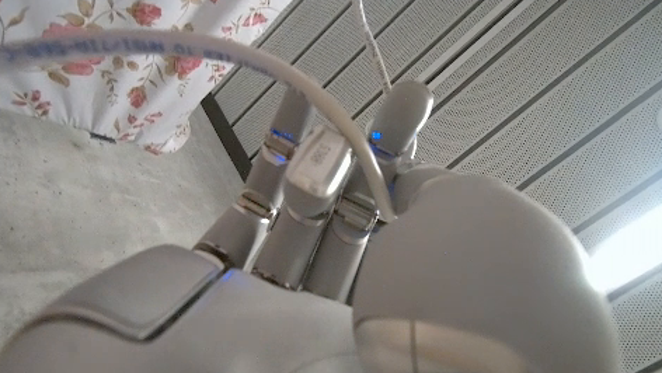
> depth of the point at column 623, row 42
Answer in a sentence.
The camera is separated from the point at column 623, row 42 by 1036 millimeters.
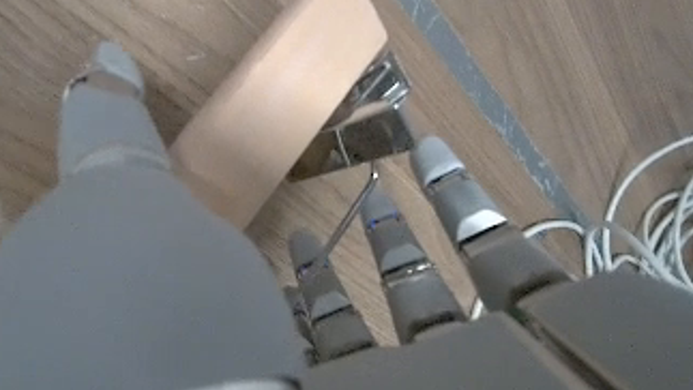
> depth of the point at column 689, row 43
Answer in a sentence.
The camera is separated from the point at column 689, row 43 by 539 millimeters.
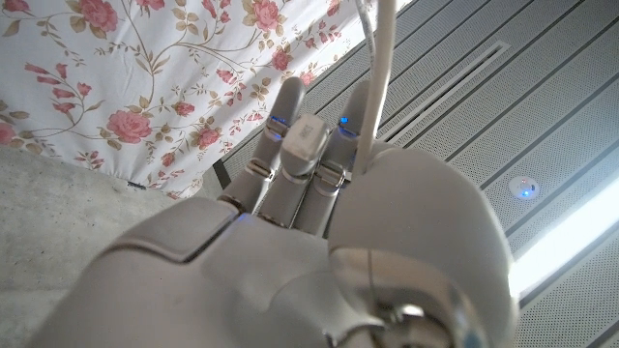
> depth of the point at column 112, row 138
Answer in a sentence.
The camera is separated from the point at column 112, row 138 by 497 millimeters.
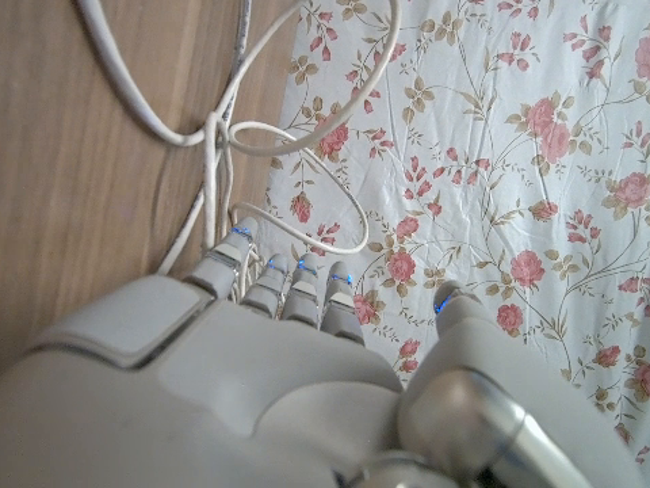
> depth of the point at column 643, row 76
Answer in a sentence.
The camera is separated from the point at column 643, row 76 by 531 millimeters.
